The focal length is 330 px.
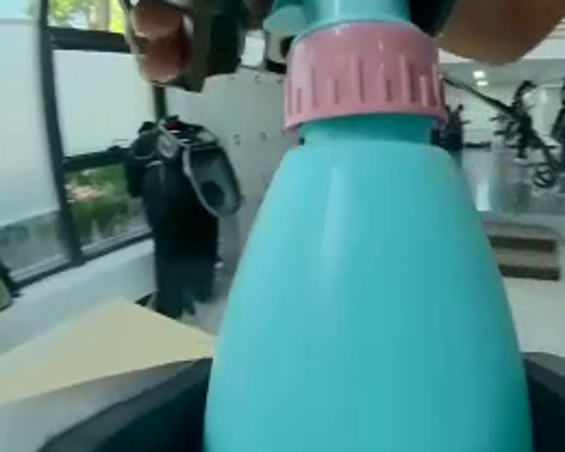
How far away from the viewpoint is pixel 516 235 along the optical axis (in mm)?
2151

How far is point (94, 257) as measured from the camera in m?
2.349

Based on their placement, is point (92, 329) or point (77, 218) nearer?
point (92, 329)

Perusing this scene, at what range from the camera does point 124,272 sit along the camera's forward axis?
2.262 meters

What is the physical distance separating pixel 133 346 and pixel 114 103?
89.54 inches

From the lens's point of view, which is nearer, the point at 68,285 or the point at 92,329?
the point at 92,329

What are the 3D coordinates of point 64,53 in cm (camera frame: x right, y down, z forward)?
(-155.4, -113.2, 198.0)

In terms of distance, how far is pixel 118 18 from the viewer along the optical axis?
222.4cm

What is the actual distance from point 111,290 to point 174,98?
152.1 centimetres

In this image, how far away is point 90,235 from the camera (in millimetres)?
2352

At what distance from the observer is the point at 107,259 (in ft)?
7.589

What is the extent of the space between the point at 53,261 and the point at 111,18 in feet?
5.899

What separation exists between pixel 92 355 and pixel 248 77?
2258 mm

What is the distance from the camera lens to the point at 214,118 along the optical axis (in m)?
2.353

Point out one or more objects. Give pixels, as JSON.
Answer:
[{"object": "pink collar", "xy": [361, 72]}]

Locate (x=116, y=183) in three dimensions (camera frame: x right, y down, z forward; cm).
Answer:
(-127.8, -30.5, 247.0)

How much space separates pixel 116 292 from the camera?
2213 mm
